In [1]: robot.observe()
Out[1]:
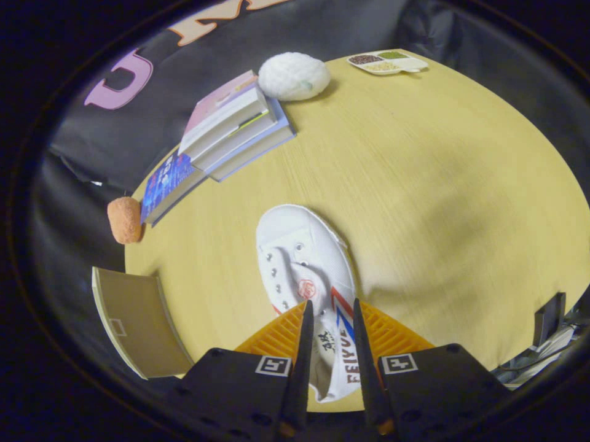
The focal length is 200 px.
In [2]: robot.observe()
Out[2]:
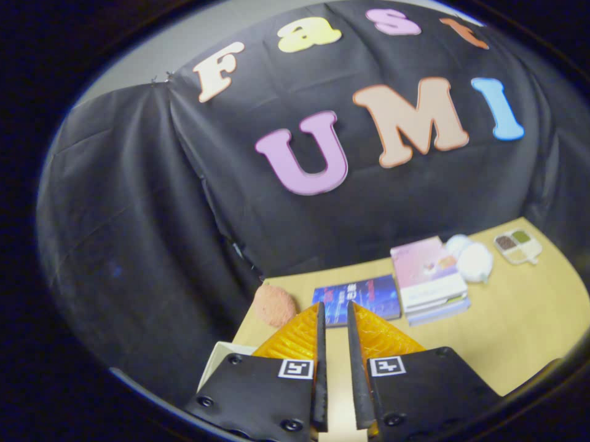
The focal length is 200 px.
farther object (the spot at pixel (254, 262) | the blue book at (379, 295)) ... the spot at pixel (254, 262)
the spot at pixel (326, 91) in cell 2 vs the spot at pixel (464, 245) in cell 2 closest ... the spot at pixel (464, 245) in cell 2
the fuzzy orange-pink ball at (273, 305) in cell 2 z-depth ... 564 millimeters
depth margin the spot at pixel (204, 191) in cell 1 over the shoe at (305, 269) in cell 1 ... 200 millimeters
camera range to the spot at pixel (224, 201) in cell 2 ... 814 millimeters
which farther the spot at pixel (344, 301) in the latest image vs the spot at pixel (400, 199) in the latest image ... the spot at pixel (400, 199) in the latest image
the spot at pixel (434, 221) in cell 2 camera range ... 593 millimeters
